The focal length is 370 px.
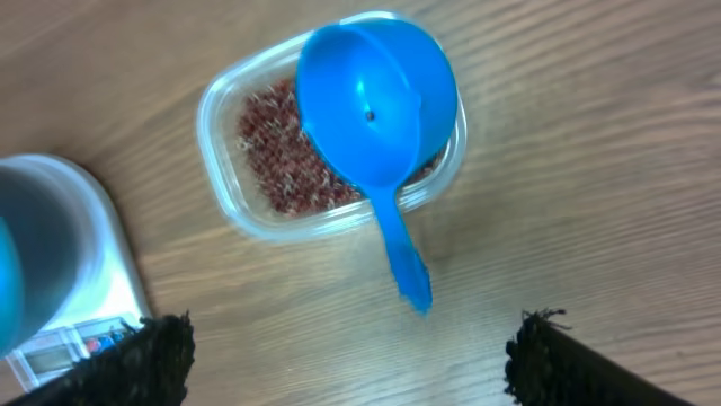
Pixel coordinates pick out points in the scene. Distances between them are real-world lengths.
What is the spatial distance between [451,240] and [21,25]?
0.430m

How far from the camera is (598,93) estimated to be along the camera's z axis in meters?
0.253

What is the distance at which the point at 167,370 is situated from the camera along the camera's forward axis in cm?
8.2

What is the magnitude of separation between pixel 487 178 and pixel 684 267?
0.488 ft

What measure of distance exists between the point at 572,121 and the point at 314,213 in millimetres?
194

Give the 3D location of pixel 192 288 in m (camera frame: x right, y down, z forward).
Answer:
(-0.150, 0.079, 0.331)

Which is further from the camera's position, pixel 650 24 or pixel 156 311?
pixel 156 311

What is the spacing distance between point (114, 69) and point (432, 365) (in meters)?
0.375

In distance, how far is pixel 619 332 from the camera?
0.267 m

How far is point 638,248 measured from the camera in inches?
10.19

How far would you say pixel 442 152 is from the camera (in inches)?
8.43

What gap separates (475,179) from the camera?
0.275 m

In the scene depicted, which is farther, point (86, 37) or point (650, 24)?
point (86, 37)

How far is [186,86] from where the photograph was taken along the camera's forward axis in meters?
0.310

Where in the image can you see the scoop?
[377,96]

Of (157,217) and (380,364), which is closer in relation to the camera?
(380,364)

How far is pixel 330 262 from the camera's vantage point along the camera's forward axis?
304mm

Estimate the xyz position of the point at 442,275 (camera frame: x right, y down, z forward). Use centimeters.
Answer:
(6.7, 5.8, 28.8)
